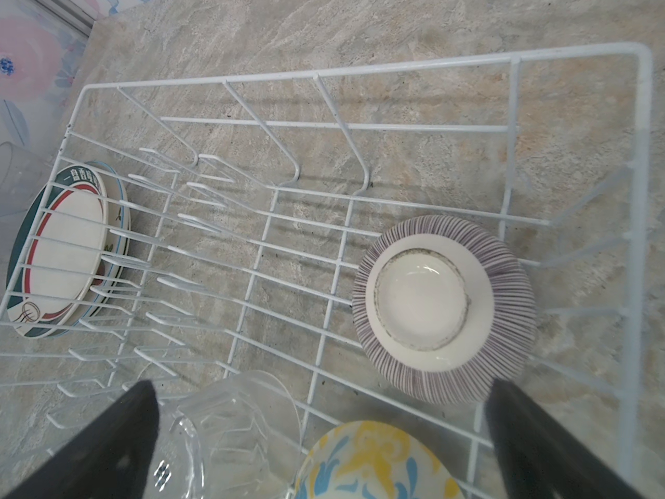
- how far till the fingertips are even with the patterned bowl located at [368, 468]
Give it in centimetres.
- 5.0 cm
- Which way is the patterned bowl located at [368, 468], left or right of the gripper jaws?
- right
- Wrist camera view: which way, up or down, to aim the gripper at the patterned bowl located at [368, 468]?
- down
